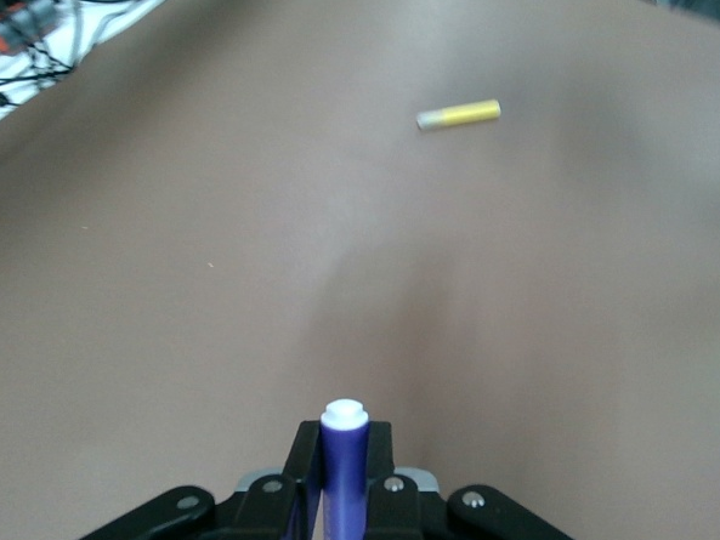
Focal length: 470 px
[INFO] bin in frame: NO
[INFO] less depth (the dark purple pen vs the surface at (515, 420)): dark purple pen
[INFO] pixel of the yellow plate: no yellow plate in this image
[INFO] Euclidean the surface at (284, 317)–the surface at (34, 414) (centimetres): 21.3
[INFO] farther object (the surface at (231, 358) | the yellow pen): yellow pen
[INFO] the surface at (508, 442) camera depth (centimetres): 41.8
